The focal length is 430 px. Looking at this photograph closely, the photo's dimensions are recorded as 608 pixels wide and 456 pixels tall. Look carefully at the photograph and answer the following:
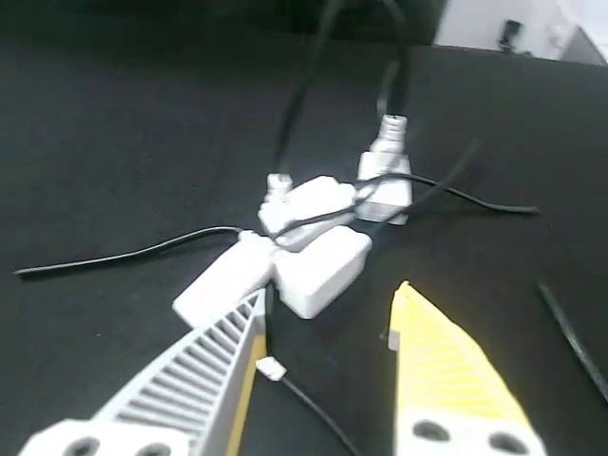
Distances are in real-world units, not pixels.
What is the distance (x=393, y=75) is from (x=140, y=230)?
0.239m

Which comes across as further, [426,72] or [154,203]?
[426,72]

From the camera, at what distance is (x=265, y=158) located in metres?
0.300

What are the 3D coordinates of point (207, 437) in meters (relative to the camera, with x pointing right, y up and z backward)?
(-0.015, -0.039, -0.078)

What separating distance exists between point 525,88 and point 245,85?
0.782 ft

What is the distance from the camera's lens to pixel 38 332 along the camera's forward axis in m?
0.215

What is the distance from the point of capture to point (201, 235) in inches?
9.94

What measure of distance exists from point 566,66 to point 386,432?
0.377 m

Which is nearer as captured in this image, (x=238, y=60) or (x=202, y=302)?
(x=202, y=302)

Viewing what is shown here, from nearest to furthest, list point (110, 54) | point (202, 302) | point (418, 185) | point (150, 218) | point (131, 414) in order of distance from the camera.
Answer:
point (131, 414) < point (202, 302) < point (150, 218) < point (418, 185) < point (110, 54)

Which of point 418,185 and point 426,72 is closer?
point 418,185

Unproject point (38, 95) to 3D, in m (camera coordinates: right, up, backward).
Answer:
(-0.192, 0.096, -0.326)

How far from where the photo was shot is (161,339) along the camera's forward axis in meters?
0.217

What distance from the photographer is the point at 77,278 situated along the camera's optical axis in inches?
9.23

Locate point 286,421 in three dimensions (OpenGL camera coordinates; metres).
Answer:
(-0.003, -0.090, -0.197)

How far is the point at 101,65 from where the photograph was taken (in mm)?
354

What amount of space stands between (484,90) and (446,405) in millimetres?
342

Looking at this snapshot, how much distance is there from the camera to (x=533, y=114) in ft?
1.146

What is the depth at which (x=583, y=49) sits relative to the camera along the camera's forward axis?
996 millimetres

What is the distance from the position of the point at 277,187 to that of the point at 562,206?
20.3 centimetres

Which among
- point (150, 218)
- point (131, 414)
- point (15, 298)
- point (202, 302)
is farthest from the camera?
point (150, 218)

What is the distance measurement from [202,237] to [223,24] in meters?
0.245

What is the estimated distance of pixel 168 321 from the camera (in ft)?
0.731
